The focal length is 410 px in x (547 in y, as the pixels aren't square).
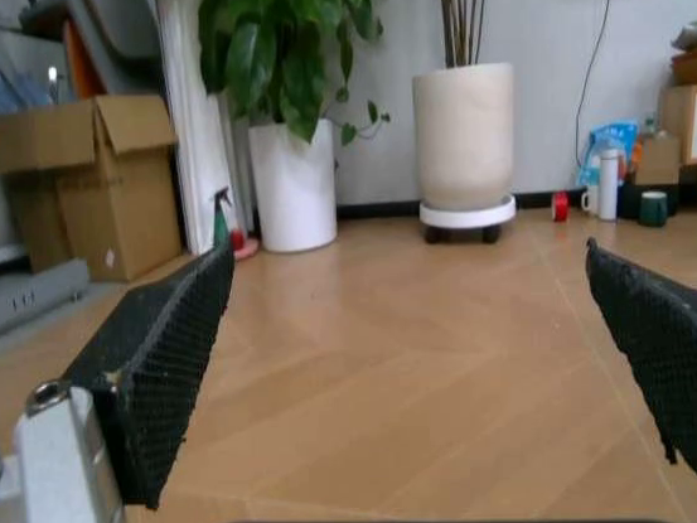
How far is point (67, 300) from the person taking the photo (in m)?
1.570

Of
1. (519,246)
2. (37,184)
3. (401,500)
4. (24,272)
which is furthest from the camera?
(24,272)

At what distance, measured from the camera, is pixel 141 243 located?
1755mm

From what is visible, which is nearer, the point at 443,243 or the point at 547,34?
the point at 443,243

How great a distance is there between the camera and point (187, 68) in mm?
1764

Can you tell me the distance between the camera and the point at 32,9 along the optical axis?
1.959 meters

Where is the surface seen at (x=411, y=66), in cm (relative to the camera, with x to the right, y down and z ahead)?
(31.5, -72.7, 199.2)

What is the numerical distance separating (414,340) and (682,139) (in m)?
1.335

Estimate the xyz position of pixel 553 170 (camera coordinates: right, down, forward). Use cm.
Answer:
(99.0, -32.7, 190.2)

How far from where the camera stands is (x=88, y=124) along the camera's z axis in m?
1.528

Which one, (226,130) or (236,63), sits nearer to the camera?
(236,63)

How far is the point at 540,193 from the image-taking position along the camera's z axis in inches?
76.31

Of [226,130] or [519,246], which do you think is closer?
[519,246]

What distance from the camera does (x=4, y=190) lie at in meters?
1.773

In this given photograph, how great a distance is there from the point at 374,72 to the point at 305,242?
30.77 inches

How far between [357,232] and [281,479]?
1.356 meters

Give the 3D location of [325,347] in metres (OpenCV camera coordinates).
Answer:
(-0.055, 0.160, 1.028)

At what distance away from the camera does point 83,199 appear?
163.7 centimetres

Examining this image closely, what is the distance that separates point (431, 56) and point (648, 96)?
977mm

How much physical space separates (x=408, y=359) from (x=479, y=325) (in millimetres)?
217

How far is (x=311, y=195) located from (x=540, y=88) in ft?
3.711

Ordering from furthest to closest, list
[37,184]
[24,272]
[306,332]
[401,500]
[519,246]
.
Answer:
[24,272], [37,184], [519,246], [306,332], [401,500]

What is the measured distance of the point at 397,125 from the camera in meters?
2.067
